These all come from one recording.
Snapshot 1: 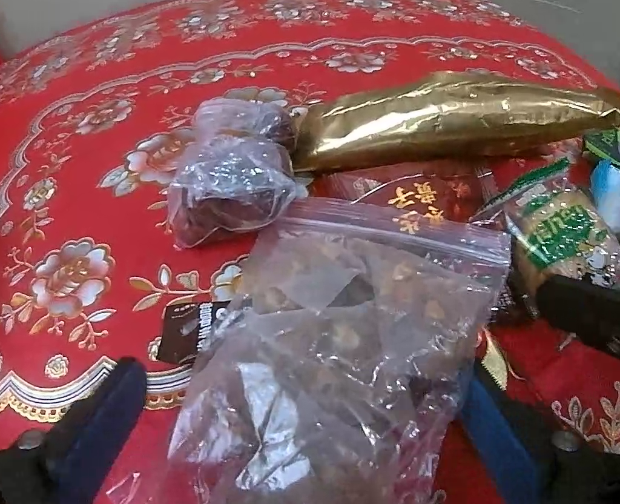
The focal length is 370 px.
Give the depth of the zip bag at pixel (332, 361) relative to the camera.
It's 8.8 centimeters away.
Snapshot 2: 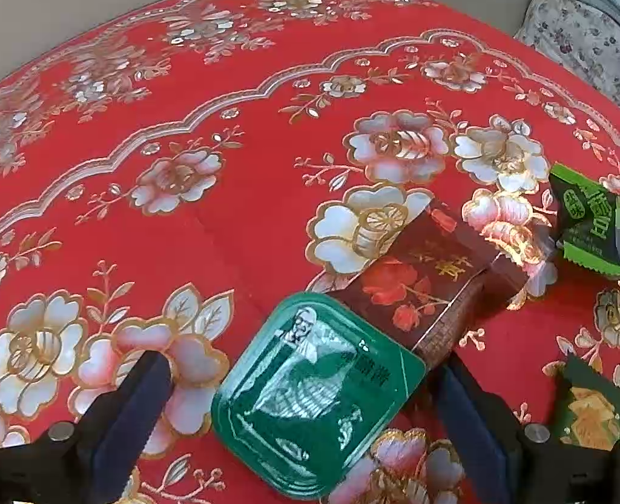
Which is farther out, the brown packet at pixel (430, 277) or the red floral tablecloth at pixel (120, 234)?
That would be the red floral tablecloth.
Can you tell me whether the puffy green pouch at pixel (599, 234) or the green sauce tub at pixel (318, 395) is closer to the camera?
the green sauce tub
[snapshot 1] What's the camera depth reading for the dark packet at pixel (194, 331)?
Depth: 12.5 centimeters.
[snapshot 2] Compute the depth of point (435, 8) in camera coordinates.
30.7 centimeters, roughly.
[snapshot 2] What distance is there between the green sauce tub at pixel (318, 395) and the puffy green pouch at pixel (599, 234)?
About 12.5 centimeters apart.
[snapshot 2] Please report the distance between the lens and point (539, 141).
I'd say 18.2 centimeters.
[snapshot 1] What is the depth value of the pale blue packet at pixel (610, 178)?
I'd say 14.2 centimeters.
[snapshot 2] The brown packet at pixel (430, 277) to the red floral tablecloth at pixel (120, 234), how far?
Around 12.9 centimeters.
